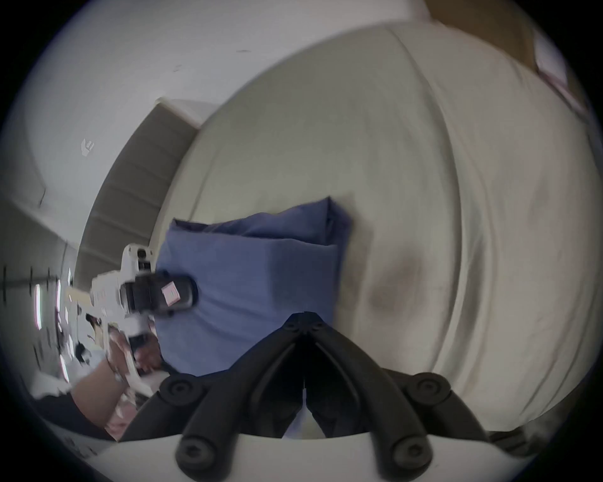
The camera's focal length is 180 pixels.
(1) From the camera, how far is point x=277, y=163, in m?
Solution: ~0.245 m.
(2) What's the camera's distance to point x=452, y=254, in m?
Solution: ~0.104 m.
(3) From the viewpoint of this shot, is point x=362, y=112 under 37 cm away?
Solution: Yes.
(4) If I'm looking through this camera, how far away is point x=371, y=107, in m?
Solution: ~0.186 m.
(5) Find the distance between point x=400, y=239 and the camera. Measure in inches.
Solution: ~5.1 in.
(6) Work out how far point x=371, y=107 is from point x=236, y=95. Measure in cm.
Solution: ~87.1 cm.
